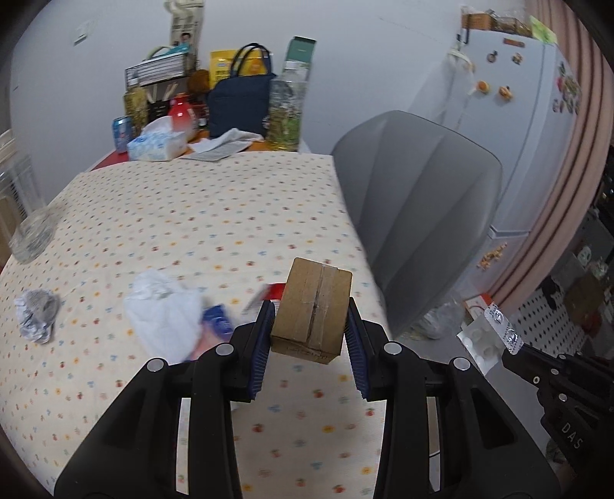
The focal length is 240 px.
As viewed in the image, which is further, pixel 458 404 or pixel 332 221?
pixel 332 221

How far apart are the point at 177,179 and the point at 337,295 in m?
0.420

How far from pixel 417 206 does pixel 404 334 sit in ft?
2.350

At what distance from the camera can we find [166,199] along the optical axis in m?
0.345

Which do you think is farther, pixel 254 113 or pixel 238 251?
pixel 254 113

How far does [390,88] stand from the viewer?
2.720 ft

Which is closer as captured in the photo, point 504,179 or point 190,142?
point 190,142

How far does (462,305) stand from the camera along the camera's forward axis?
821 mm

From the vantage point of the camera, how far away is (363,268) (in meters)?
0.283

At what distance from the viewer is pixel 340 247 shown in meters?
0.306

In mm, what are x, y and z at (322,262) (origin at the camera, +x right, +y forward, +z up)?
(19, 280, -20)

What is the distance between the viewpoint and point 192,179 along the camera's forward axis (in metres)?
0.403

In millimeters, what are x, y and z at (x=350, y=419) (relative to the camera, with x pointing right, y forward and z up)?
(35, 149, -139)

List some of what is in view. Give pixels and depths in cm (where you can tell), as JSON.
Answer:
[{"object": "white tissue", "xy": [161, 311], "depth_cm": 16.1}, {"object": "small brown cardboard box", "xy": [312, 309], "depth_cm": 10.6}, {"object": "flowered tablecloth", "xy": [200, 215], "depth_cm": 31.9}, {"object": "crumpled paper ball", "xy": [37, 313]}, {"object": "blue wrapper", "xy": [217, 320], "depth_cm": 17.9}]

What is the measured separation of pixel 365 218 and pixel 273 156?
31.7 centimetres

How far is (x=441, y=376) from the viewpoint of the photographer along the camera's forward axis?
63 mm

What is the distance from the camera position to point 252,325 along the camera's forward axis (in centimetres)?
9.8

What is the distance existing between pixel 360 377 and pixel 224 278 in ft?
0.653
